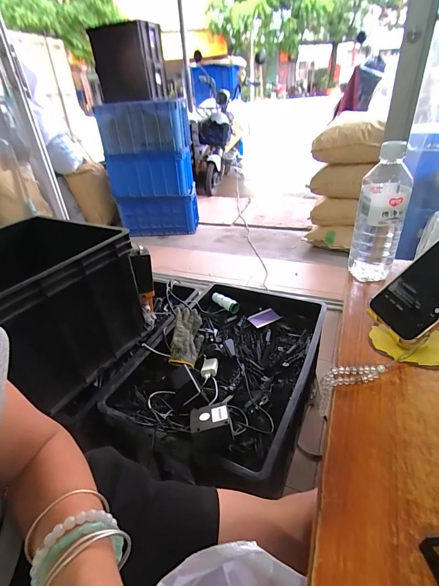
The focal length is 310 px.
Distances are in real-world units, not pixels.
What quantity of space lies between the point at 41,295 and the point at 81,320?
114 millimetres

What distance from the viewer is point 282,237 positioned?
2.340m

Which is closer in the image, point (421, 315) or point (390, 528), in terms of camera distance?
point (390, 528)

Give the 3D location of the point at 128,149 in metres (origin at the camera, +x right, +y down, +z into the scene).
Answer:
(-0.635, -1.004, 2.157)

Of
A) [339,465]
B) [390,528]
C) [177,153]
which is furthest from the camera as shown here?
[177,153]

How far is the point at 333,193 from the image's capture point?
187.5cm

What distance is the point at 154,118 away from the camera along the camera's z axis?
2.046 meters

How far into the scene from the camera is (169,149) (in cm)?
214.7

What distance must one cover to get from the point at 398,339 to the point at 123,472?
373mm

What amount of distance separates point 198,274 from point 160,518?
152.9cm

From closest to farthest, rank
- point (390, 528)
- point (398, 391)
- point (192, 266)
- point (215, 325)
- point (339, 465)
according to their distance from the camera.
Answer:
point (390, 528), point (339, 465), point (398, 391), point (215, 325), point (192, 266)

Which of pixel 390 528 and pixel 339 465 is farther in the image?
pixel 339 465

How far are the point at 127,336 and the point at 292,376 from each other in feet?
1.493

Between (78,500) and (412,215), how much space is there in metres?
1.725

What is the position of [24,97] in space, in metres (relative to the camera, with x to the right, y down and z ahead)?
(-1.023, -1.025, 1.619)

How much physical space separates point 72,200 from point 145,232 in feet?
2.275

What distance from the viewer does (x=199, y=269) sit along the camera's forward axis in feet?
6.122

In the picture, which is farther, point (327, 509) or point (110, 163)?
point (110, 163)

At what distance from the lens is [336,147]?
5.387ft

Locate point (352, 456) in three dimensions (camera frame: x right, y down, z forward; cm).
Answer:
(12.2, 15.0, 28.3)

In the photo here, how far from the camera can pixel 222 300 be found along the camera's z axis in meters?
1.079

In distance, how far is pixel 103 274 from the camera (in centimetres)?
72.3

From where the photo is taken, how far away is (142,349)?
859mm
